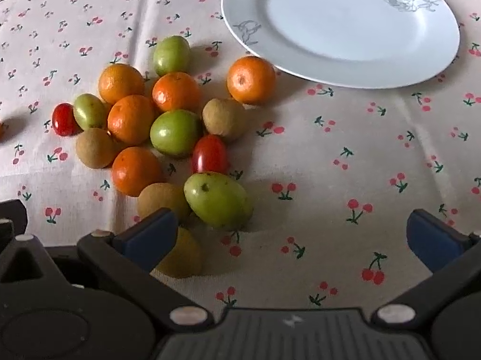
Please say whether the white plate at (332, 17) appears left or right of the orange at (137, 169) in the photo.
right

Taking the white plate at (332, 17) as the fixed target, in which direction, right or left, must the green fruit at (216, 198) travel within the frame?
right

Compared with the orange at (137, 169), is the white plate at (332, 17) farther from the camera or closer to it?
farther

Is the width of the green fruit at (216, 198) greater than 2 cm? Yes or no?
yes

